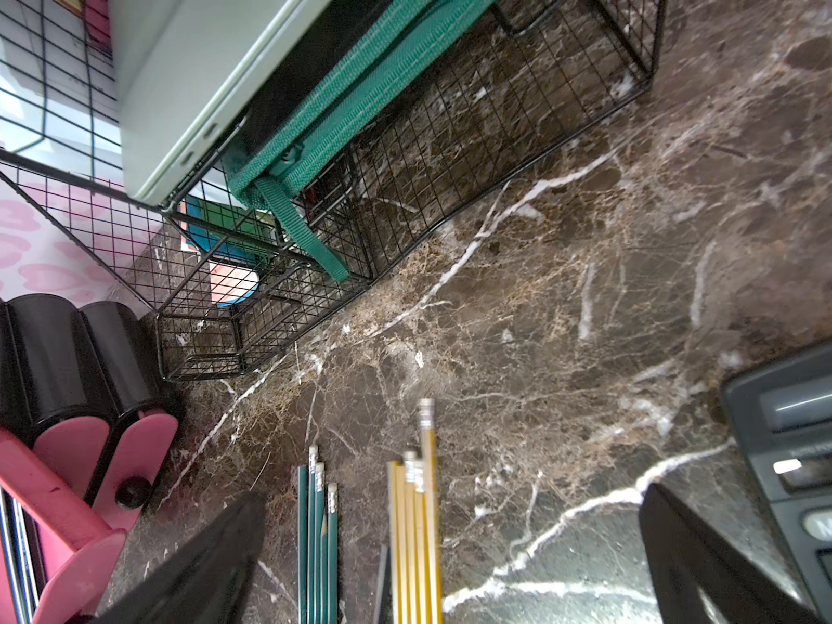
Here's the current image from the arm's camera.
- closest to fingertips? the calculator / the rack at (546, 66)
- the calculator
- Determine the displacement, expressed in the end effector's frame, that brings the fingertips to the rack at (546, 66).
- right by 2.7 inches, up by 4.8 inches and forward by 8.4 inches
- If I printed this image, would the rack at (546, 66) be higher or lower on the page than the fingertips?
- higher
